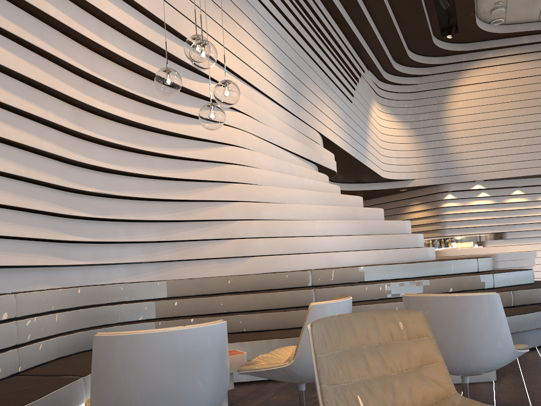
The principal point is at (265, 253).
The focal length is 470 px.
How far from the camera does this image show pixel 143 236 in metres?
4.12

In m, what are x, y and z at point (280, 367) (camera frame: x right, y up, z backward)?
(0.09, -0.64, -2.61)

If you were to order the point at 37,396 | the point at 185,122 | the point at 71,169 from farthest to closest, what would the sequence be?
1. the point at 185,122
2. the point at 71,169
3. the point at 37,396

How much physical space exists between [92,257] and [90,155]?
0.87m

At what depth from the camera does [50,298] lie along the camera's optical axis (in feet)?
11.3

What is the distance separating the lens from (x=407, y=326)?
190 cm

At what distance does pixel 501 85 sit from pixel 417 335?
1142 centimetres

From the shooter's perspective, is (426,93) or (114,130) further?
(426,93)

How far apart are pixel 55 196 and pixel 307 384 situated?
2389mm

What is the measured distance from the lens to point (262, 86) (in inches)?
202

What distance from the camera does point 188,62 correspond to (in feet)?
12.8

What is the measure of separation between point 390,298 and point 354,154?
14.8 feet

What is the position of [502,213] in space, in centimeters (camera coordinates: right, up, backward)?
(609, 101, -1193)

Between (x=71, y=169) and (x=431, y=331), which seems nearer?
(x=431, y=331)

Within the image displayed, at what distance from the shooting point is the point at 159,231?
4.21 meters

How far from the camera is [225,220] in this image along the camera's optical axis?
4.60 meters

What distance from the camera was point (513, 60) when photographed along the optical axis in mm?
11051

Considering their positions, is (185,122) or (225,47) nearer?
(185,122)

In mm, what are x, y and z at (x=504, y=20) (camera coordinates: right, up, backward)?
(5400, 5247, -10492)

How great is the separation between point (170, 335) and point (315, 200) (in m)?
3.77

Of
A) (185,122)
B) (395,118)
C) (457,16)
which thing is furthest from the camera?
(395,118)

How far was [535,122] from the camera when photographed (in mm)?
10988

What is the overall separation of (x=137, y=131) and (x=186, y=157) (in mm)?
547
